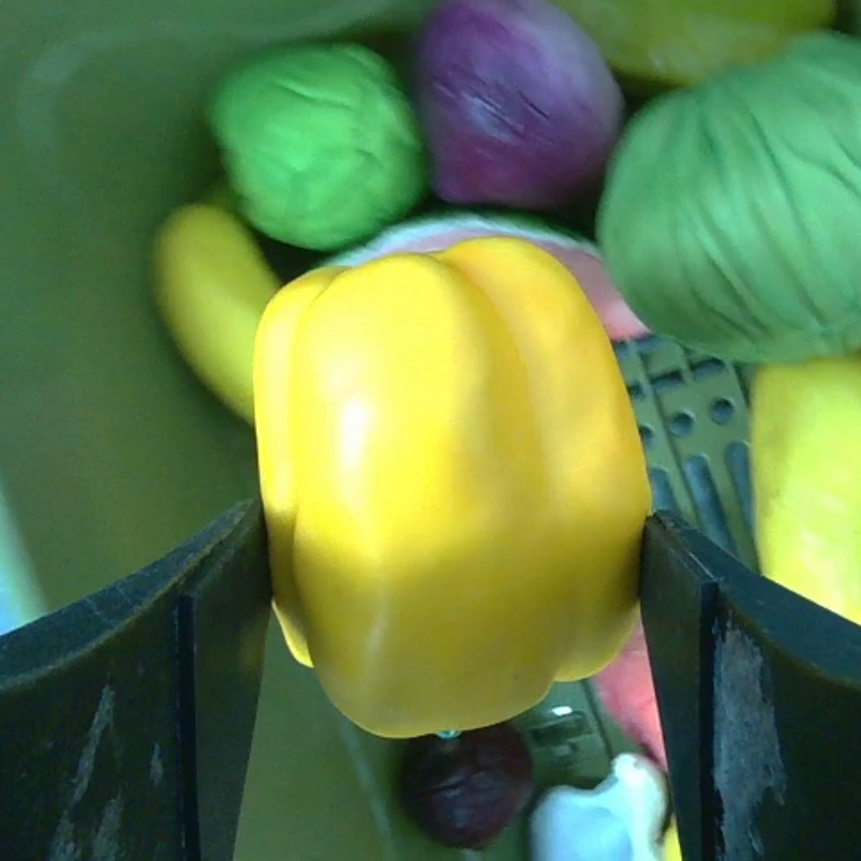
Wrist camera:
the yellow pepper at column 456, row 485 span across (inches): 2.6
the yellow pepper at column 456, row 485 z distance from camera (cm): 12.0
